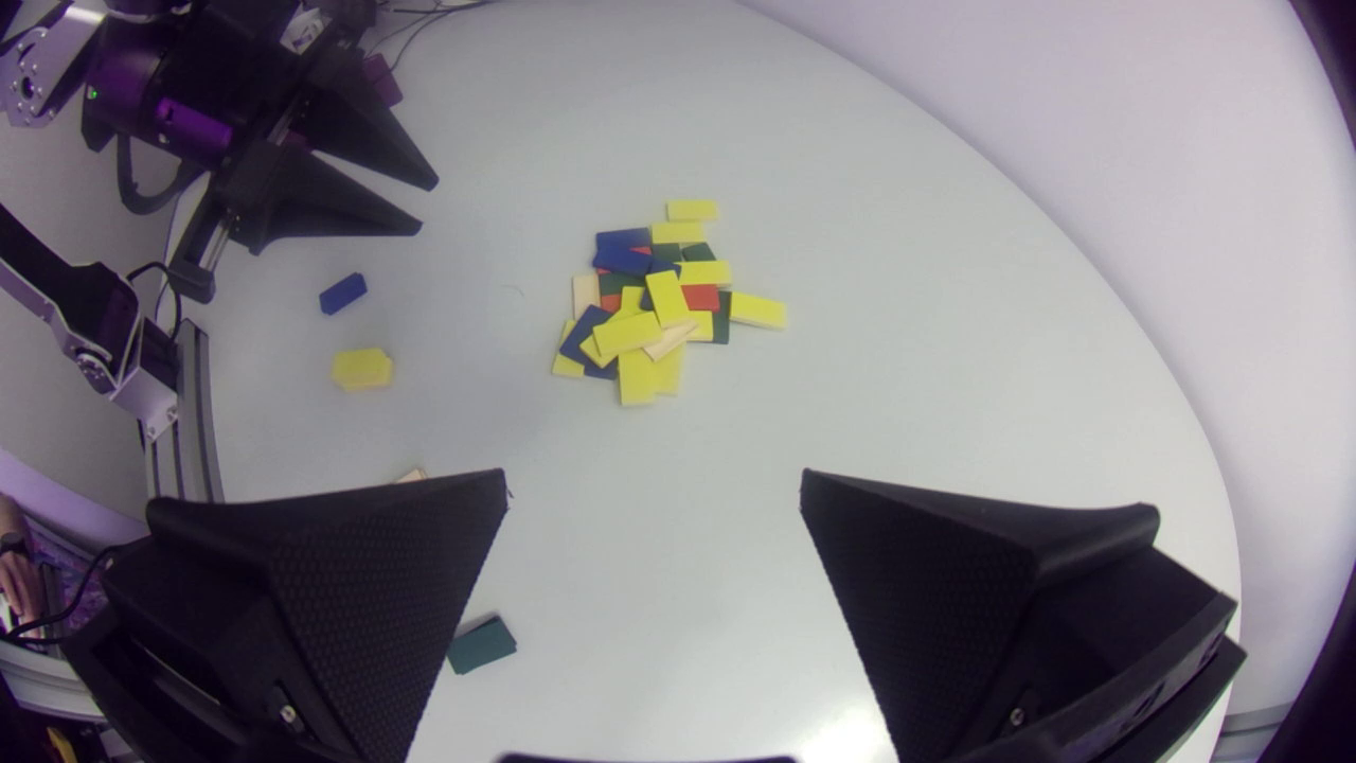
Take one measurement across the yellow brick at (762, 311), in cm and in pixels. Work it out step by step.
Physical size ≈ 4.1 cm
Endpoints: (731, 305), (786, 317)
Apparent size = √((786 - 731)² + (317 - 305)²) = 56 px
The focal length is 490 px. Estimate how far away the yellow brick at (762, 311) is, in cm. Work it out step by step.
Depth = focal length × physical size / apparent size = 490 × 4.1 / 56 = 35.9 cm
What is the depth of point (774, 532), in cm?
27.6
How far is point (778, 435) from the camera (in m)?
0.31
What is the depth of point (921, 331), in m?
0.35
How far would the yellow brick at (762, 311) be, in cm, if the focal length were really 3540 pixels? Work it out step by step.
Depth = focal length × physical size / apparent size = 3540 × 4.1 / 56 = 259.2 cm
